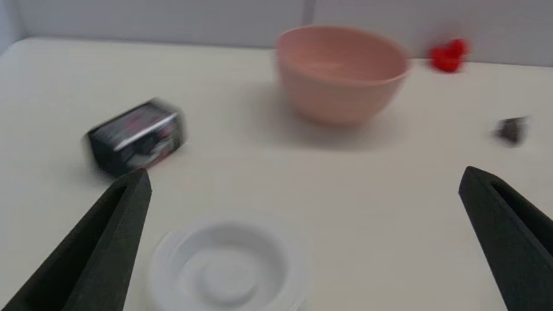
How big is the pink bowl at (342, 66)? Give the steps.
Physical size ≈ 12.4 cm
Edge pixels: (278, 72), (403, 79)
Size in the image = sqrt((403 - 278)^2 + (79 - 72)^2) = 125 px
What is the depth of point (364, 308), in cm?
29.3
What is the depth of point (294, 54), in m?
0.48
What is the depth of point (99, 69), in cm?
52.7
